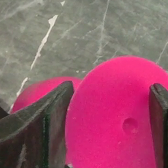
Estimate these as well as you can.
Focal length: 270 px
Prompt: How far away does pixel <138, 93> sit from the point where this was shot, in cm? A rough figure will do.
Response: 14 centimeters.

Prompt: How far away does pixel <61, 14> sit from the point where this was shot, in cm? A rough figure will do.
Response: 44 centimeters.

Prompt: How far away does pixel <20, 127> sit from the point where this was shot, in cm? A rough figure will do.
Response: 9 centimeters.

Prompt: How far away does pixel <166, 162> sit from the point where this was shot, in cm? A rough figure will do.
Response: 10 centimeters.

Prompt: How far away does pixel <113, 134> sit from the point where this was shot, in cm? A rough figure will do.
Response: 14 centimeters.

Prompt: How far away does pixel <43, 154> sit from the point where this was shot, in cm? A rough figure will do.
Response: 10 centimeters.

